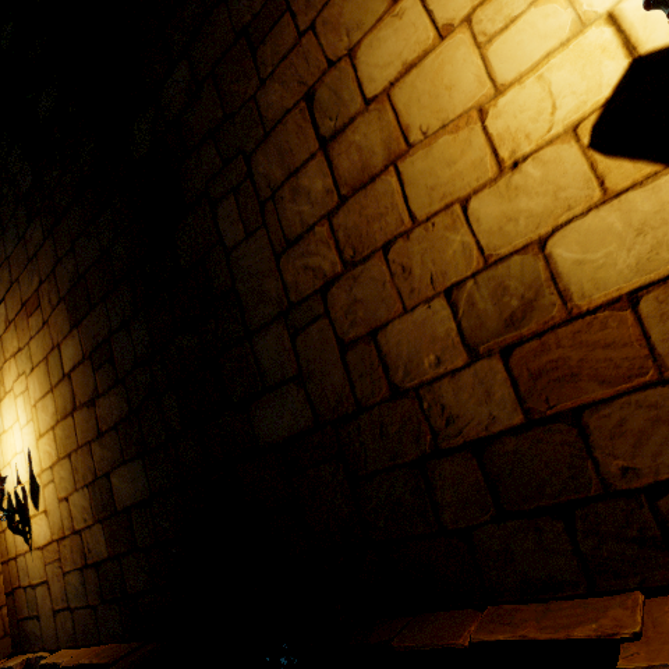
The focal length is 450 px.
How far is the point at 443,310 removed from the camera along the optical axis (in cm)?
193

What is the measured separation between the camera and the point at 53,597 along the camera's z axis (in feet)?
14.6

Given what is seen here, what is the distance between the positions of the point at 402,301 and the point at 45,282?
13.1 ft

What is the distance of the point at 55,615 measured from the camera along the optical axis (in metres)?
4.43

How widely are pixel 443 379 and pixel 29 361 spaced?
181 inches

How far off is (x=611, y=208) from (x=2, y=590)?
6.87m

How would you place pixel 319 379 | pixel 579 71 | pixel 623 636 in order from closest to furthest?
pixel 623 636, pixel 579 71, pixel 319 379

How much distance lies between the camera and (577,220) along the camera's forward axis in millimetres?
1598

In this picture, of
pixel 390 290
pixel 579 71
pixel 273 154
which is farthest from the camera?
pixel 273 154

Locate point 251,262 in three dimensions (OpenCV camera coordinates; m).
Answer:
(-0.48, -0.42, 2.75)

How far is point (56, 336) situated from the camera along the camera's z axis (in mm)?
4451

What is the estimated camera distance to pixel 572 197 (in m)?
1.61

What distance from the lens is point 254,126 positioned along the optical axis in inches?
110

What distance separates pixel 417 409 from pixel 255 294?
124 cm

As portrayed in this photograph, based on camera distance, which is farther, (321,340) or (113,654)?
(113,654)

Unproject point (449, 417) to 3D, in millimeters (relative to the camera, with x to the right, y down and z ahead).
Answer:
(511, 366, 1895)

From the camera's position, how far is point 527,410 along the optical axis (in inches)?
66.2

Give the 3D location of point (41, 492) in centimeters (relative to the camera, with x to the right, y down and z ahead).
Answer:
(-287, 158, 462)

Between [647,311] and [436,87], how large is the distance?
1301mm

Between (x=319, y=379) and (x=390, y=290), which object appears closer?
(x=390, y=290)

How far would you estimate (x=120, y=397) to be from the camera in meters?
3.68

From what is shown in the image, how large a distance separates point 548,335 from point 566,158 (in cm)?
66

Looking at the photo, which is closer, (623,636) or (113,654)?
(623,636)
